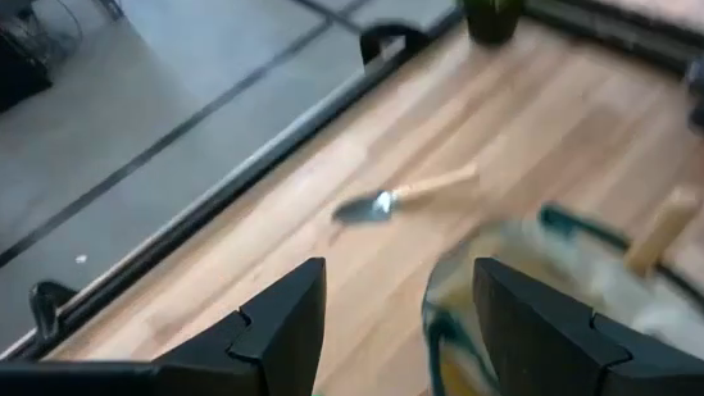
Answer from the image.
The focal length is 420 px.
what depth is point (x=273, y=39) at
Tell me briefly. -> Roughly 232 cm from the viewpoint.
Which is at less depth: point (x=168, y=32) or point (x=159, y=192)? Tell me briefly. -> Point (x=159, y=192), I think.
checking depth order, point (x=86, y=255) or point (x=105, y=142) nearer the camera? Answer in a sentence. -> The closer one is point (x=86, y=255).
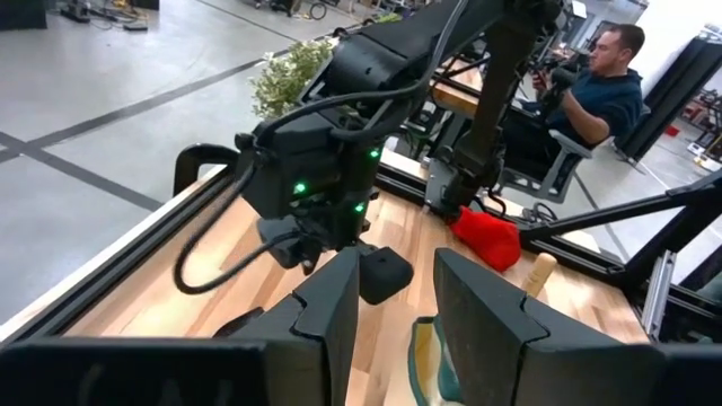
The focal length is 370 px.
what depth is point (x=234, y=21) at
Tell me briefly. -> Roughly 452 cm from the viewpoint.
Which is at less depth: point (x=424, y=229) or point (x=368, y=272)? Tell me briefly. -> Point (x=368, y=272), I think.
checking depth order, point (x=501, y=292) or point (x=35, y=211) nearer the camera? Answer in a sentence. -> The closer one is point (x=501, y=292).
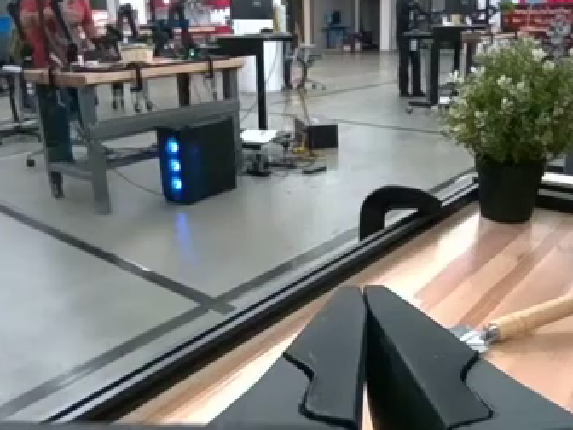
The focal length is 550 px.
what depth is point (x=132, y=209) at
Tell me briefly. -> Roughly 361 cm from the viewpoint.
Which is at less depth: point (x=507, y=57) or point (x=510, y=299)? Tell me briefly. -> Point (x=510, y=299), I think.
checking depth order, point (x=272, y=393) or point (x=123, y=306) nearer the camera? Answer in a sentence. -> The closer one is point (x=272, y=393).
